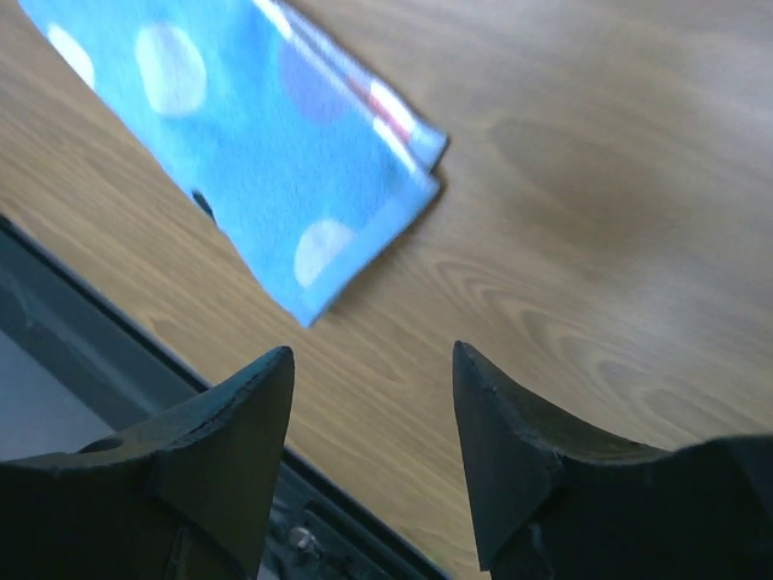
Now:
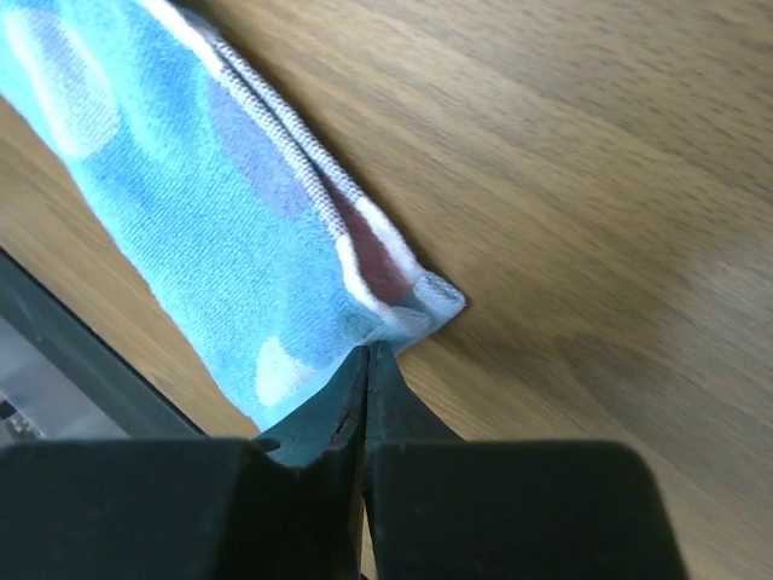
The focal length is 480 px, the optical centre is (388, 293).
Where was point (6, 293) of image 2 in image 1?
[2, 281]
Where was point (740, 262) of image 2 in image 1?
[579, 34]
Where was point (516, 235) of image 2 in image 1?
[458, 57]
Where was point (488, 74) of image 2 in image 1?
out of view
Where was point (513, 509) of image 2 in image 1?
on the gripper
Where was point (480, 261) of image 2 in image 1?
[438, 85]
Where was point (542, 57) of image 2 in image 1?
out of view
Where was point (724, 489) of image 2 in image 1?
[604, 215]
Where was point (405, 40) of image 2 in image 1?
out of view
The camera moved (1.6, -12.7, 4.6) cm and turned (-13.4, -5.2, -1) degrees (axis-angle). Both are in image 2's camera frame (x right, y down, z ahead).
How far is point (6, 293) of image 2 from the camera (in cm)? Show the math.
In image 1: (2, 281)
Lens distortion: small
Corrected for the turn = (2, 281) rotated by (13.4, 5.2, 1) degrees = (59, 164)
Shift in y = 164 - 293 = -129 px
Pixels from centre = 164 - 293 = -129 px
Depth = (focal length * move down - pixels from centre * move ahead) / shift = (480 * (-12.7) - (-129) * 4.6) / (-129) = (-6096 - (-593.4)) / (-129) = -5502.6 / (-129) = 42.7 cm
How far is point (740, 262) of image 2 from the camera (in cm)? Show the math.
In image 1: (579, 34)
Lens distortion: small
Corrected for the turn = (579, 34) rotated by (13.4, 5.2, 1) degrees = (680, -149)
Shift in y = -149 - 262 = -411 px
Pixels from centre = -149 - 293 = -442 px
Depth = (focal length * move down - pixels from centre * move ahead) / shift = (480 * (-12.7) - (-442) * 4.6) / (-411) = (-6096 - (-2033.2)) / (-411) = -4062.8 / (-411) = 9.9 cm
